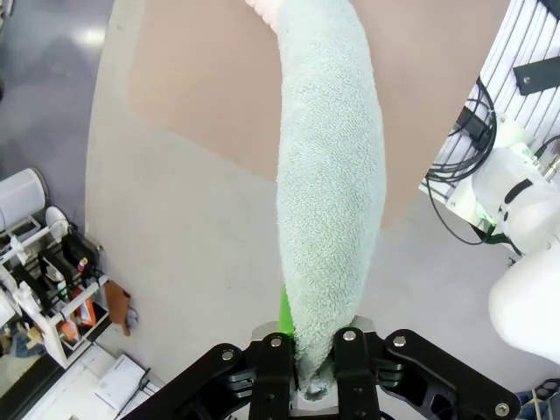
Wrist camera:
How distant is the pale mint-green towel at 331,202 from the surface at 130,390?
The real-world distance between the surface at 130,390 and the pale mint-green towel at 331,202 is approximately 341.7 cm.

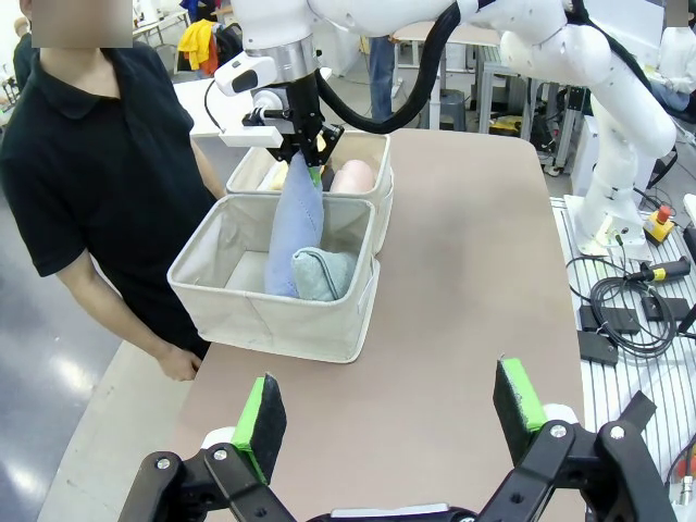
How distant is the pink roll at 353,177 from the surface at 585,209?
The real-world distance between the surface at 585,209 and the pink roll at 353,177 is approximately 61.6 cm.

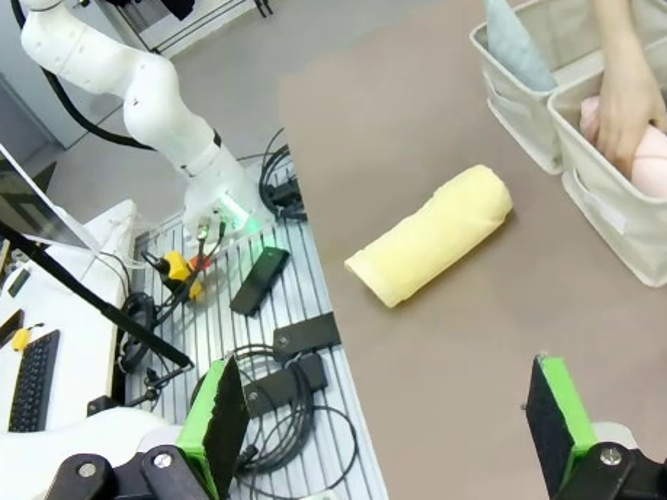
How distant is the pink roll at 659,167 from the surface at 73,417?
The real-world distance between the surface at 73,417 and the pink roll at 659,167 is approximately 105.8 cm.

